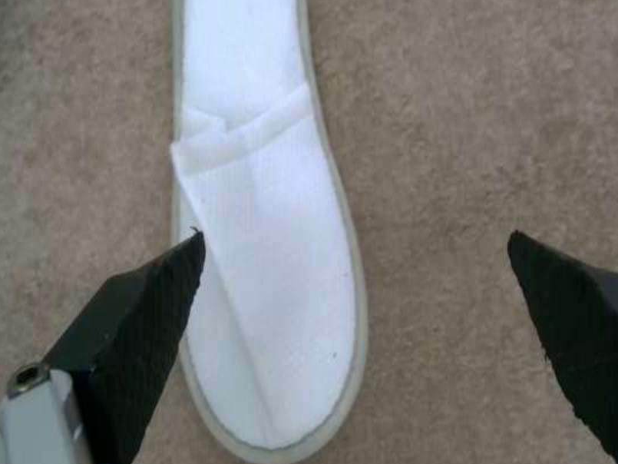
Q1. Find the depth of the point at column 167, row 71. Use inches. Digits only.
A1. 9.8

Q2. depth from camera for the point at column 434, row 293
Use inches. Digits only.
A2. 8.5

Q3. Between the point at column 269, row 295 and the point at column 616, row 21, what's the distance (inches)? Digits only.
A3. 10.4

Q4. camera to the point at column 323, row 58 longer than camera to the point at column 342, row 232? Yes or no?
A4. yes

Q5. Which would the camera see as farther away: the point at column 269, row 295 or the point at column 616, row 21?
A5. point at column 616, row 21

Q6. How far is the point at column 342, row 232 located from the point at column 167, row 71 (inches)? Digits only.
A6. 5.6

